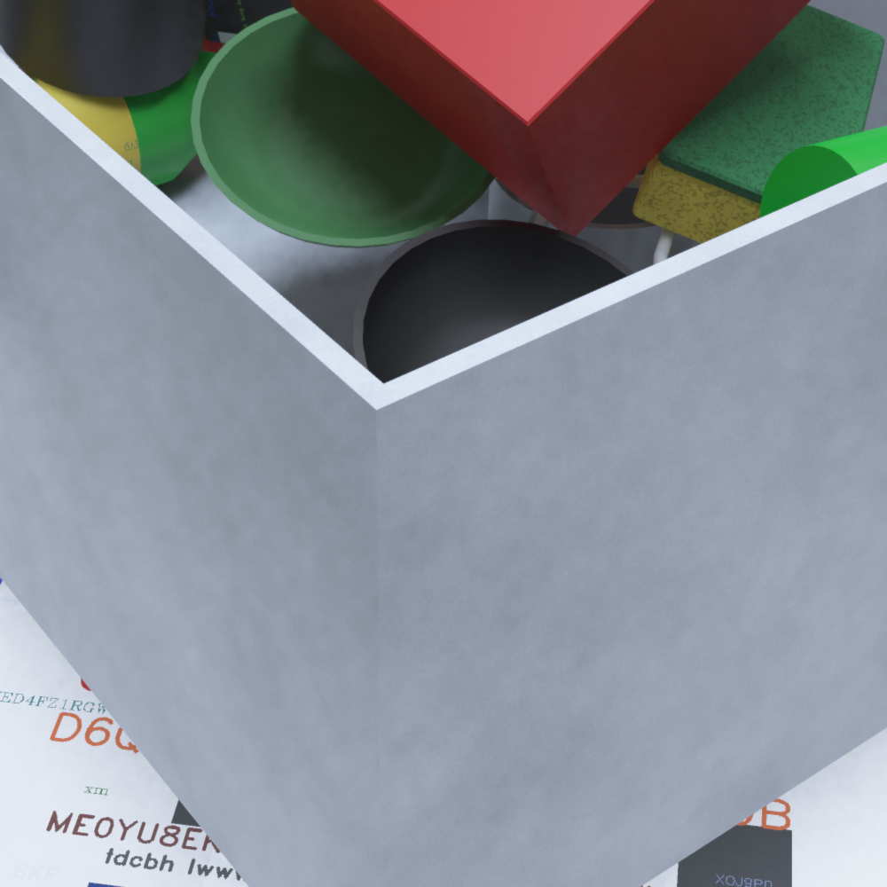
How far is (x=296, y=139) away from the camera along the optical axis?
676 mm

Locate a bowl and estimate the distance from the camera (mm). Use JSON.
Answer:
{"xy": [324, 142], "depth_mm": 677}

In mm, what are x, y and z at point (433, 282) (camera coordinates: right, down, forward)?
(-3, -53, 608)

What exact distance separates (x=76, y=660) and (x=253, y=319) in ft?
0.795

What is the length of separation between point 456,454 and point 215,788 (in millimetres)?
189

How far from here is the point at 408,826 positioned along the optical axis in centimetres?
44.3

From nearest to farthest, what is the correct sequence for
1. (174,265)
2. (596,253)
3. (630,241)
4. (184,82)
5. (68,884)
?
(174,265)
(68,884)
(596,253)
(630,241)
(184,82)

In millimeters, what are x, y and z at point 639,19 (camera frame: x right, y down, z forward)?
(58, -126, 552)

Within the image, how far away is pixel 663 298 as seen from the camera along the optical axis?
1.289 feet

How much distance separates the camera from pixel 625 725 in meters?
0.482

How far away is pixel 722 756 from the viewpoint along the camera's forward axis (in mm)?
526

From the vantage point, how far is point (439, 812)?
44.8cm

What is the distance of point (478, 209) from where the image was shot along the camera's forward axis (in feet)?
2.652

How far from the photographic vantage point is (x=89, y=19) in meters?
0.727

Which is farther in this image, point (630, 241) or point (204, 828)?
point (630, 241)

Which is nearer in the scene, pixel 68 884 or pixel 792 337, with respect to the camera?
pixel 792 337

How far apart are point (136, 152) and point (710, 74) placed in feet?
0.885

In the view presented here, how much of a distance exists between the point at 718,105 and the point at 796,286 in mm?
234
